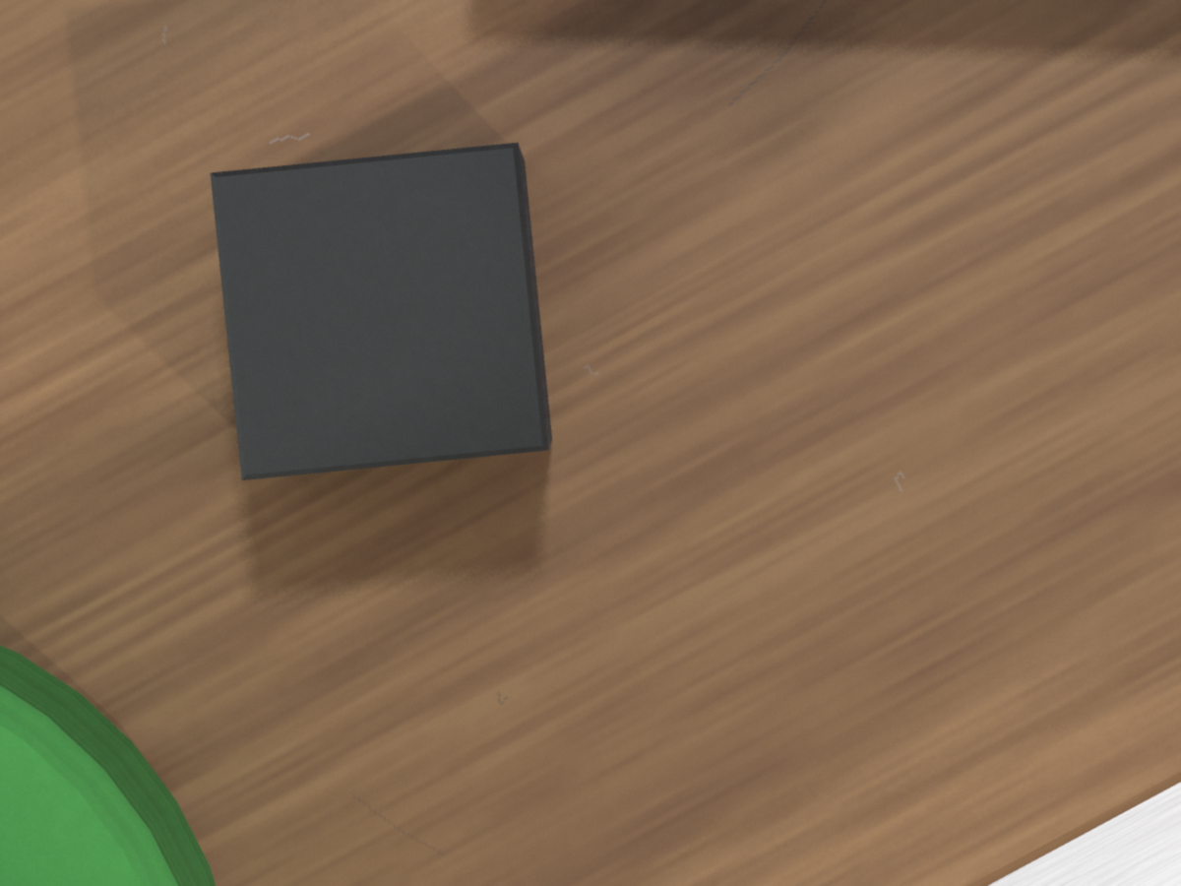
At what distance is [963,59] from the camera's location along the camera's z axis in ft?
1.450

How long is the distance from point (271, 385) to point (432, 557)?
56 millimetres

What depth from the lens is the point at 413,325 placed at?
40.0 centimetres

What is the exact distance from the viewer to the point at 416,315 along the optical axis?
0.400 m

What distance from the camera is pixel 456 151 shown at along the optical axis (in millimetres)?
399

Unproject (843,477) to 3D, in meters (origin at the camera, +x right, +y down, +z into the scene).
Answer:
(0.040, 0.005, 0.444)

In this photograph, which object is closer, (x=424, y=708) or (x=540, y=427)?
(x=540, y=427)

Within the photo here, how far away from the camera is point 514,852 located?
0.446m

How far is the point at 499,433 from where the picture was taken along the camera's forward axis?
0.400 meters

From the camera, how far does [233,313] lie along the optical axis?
400 millimetres

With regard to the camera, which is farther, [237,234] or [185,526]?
[185,526]

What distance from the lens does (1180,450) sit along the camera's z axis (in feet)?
1.457

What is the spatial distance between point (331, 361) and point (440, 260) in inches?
0.83

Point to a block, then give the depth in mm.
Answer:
(382, 311), 400 mm

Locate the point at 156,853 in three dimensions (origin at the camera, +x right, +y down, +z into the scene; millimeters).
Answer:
(-64, 60, 415)

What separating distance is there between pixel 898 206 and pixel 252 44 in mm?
104

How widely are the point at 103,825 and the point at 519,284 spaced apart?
100 mm
